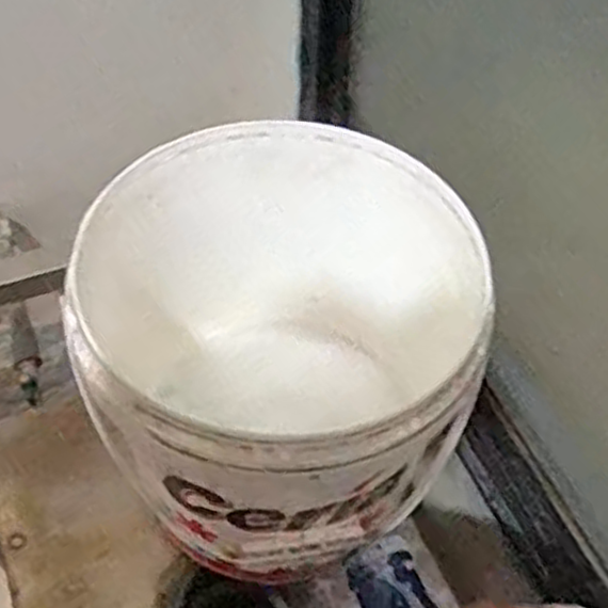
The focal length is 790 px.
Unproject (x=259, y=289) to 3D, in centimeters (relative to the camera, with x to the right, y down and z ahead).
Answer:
(-4.5, -1.5, 80.2)

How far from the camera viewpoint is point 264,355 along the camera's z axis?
0.85 metres

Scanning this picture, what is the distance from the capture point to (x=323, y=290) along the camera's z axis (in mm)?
800

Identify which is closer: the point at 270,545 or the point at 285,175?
the point at 270,545

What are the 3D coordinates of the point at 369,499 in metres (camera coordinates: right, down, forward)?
(0.052, 0.154, 0.619)

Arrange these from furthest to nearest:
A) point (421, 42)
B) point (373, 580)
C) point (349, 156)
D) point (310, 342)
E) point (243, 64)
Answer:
1. point (243, 64)
2. point (310, 342)
3. point (421, 42)
4. point (349, 156)
5. point (373, 580)

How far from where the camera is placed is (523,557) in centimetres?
76.0

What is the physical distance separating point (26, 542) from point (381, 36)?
1.954 feet

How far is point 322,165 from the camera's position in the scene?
27.11 inches

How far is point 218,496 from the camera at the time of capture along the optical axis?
0.58 m

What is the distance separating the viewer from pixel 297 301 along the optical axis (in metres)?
0.81

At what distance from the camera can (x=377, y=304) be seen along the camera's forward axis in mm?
801

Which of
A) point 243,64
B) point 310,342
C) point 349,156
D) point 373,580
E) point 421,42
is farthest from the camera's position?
point 243,64

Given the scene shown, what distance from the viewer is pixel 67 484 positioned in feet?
2.60

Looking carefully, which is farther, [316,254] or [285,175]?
[316,254]

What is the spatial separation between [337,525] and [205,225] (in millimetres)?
296

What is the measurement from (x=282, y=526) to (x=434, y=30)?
475mm

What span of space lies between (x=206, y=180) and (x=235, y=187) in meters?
0.03

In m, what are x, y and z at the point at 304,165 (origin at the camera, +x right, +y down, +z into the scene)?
(0.001, -0.122, 0.689)

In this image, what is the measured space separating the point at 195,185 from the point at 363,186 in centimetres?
14.8

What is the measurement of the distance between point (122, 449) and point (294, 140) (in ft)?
0.94

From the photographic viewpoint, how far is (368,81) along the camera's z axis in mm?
805
